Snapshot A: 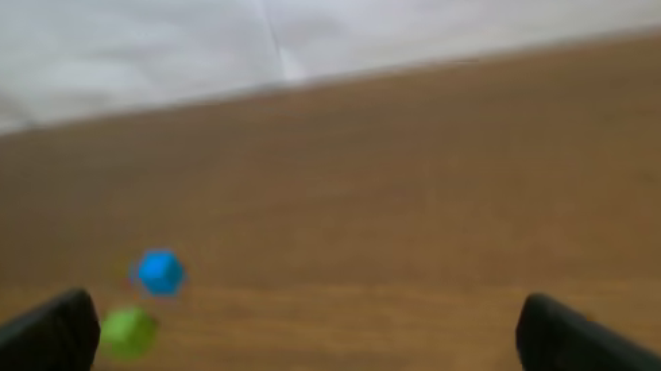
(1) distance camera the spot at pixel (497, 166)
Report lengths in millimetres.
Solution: 420 mm
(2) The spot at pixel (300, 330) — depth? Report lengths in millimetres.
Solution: 319 mm
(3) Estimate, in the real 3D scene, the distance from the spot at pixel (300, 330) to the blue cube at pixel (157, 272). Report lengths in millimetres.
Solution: 136 mm
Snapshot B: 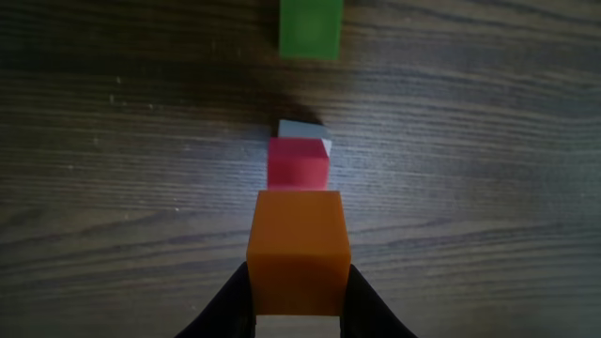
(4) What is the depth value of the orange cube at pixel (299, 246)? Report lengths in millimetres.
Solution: 80 mm
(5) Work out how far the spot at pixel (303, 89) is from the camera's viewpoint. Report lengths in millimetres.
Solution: 163 mm
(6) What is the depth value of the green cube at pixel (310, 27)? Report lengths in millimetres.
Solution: 126 mm
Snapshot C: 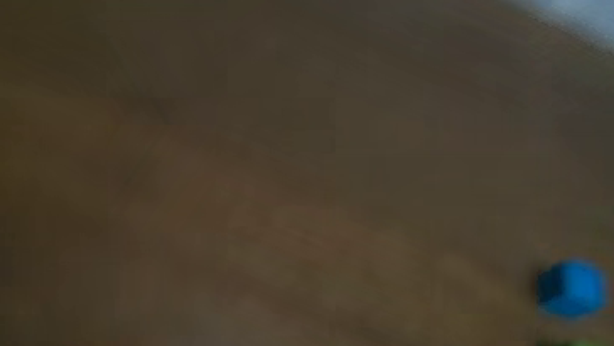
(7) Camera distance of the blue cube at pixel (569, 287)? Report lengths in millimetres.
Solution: 385 mm
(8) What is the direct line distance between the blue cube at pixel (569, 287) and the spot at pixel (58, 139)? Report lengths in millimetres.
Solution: 337 mm
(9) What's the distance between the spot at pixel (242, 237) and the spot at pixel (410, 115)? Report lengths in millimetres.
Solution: 193 mm
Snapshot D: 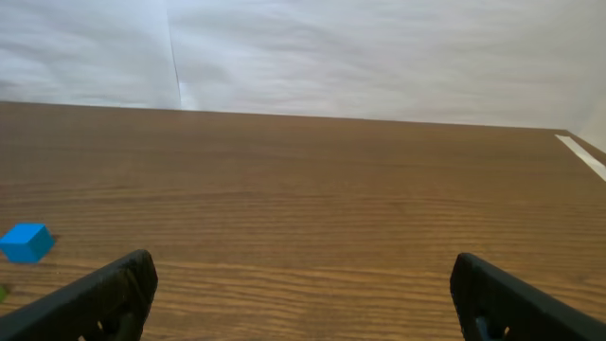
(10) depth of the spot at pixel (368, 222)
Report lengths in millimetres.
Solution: 379 mm
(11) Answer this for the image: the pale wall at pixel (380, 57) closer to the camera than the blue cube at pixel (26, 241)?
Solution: No
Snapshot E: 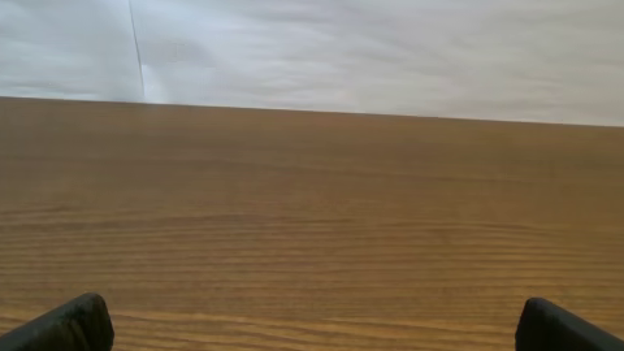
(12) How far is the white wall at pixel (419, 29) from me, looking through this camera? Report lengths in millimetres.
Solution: 586 mm
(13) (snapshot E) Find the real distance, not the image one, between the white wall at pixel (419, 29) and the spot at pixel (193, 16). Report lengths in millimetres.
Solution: 306 mm
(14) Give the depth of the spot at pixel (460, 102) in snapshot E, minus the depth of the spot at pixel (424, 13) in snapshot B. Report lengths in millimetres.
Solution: 492 mm
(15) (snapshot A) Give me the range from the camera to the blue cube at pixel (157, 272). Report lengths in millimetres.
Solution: 365 mm
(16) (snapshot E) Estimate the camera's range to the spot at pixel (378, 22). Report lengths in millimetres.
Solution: 580 mm
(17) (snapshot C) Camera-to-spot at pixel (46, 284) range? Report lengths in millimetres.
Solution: 255 mm
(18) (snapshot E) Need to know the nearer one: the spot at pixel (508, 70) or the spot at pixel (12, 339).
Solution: The spot at pixel (12, 339)
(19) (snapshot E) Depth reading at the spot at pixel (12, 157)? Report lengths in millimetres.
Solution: 484 mm
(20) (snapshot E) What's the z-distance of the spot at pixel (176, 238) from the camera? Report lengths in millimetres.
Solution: 383 mm
